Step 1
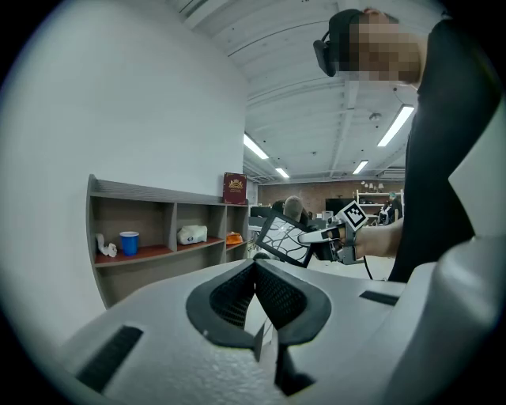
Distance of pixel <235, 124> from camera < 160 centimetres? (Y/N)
Y
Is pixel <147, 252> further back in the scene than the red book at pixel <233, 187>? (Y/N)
N
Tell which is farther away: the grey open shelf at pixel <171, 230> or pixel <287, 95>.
pixel <287, 95>
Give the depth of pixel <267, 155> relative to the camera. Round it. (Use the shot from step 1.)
272 centimetres
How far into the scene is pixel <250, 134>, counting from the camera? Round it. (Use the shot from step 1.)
262 centimetres
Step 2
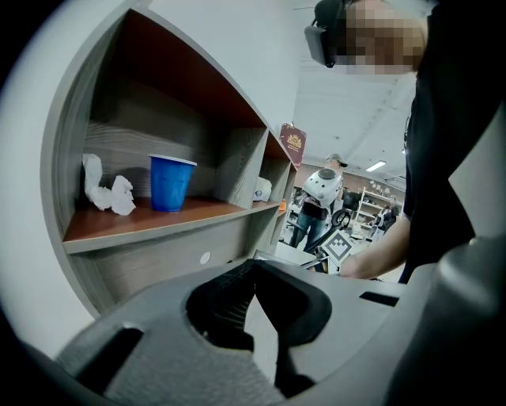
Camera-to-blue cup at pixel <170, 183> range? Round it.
14 centimetres
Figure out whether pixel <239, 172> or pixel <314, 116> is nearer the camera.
pixel <239, 172>
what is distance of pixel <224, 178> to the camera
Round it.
32 centimetres
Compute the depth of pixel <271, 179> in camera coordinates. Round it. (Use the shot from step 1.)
458 centimetres
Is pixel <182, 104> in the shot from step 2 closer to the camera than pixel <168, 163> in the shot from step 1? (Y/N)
Y
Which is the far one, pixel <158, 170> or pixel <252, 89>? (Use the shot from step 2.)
pixel <252, 89>
